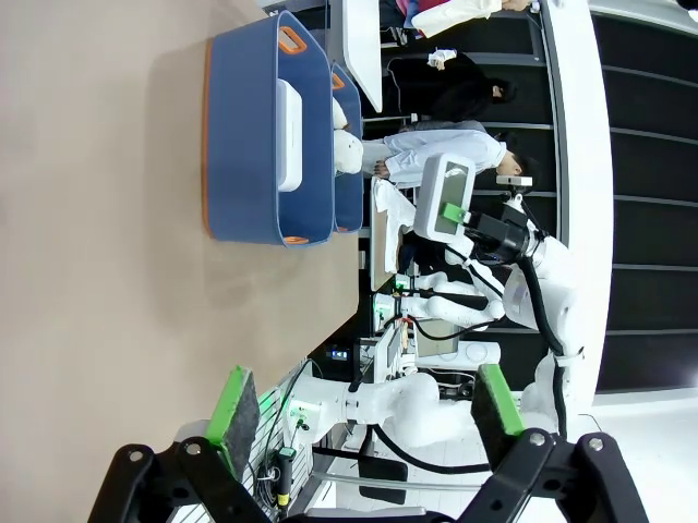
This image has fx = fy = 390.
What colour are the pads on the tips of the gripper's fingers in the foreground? The finger pads are green.
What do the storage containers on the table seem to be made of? Plastic
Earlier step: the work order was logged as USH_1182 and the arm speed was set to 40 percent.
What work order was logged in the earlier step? USH_1182
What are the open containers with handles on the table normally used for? Storing and carrying things
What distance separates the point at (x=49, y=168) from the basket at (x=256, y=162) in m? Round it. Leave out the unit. 0.2
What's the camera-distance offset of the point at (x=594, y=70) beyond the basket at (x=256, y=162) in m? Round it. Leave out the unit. 3.3
